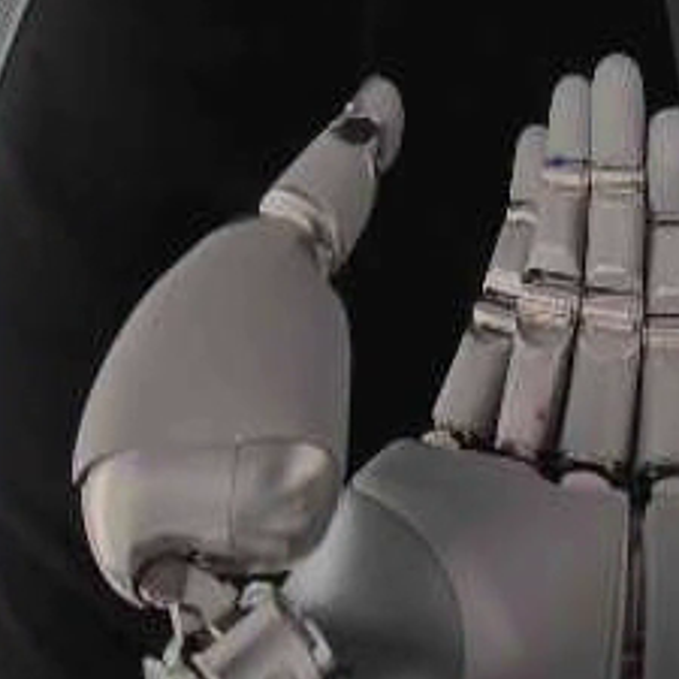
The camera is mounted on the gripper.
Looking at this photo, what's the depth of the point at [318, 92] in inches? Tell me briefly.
It's 19.4 inches away.
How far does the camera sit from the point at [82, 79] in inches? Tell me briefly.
28.7 inches or so.
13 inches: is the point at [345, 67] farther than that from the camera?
Yes
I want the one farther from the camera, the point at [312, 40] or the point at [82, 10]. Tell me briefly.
The point at [82, 10] is further.
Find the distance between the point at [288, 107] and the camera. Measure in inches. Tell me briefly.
It's about 20.1 inches away.
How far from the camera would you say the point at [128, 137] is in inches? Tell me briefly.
About 24.9 inches.
